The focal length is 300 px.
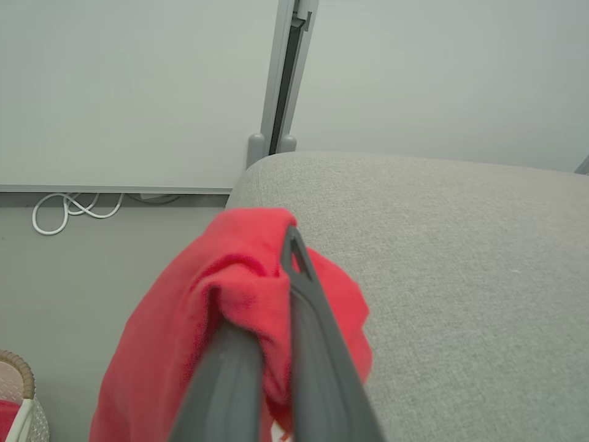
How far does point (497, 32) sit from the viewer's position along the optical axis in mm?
678

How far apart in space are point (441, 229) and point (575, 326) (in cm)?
12.9

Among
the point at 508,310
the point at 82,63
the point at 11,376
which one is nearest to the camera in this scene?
the point at 508,310

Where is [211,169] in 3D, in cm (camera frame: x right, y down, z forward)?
(-21.1, -13.0, 74.7)

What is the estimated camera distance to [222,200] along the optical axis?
2.879 ft

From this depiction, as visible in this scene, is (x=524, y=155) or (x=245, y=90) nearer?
(x=245, y=90)

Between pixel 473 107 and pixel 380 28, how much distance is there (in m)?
0.362

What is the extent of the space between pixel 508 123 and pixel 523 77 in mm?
132

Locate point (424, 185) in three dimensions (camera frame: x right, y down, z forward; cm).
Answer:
(16.5, -4.6, 38.9)

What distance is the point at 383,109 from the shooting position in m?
0.750

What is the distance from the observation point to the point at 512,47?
710 millimetres

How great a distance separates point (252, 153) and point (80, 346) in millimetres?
531

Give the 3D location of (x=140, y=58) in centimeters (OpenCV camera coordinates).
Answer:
(-29.7, -31.3, 55.2)

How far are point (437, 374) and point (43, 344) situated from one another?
60.6cm

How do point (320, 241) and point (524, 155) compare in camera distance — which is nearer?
point (320, 241)

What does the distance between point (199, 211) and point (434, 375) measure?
73.6 cm

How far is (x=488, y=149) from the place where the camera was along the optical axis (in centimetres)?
91.4

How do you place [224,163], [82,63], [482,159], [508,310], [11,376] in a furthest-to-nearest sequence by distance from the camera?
1. [482,159]
2. [224,163]
3. [82,63]
4. [11,376]
5. [508,310]

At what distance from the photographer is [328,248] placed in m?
0.277

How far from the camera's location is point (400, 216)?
0.322 metres

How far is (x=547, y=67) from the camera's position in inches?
30.22

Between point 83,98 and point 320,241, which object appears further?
point 83,98

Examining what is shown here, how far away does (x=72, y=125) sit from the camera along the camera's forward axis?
0.596 meters
